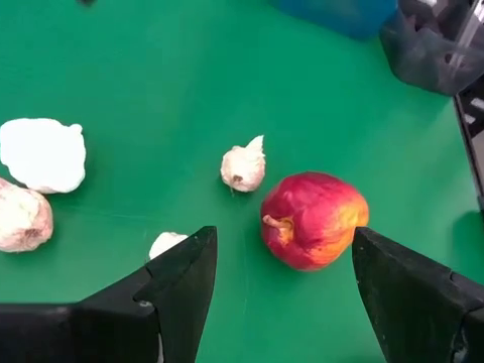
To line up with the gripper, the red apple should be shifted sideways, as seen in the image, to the left.
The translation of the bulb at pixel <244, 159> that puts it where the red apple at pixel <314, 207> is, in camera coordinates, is 49 millimeters to the right, 37 millimeters down and 52 millimeters back.
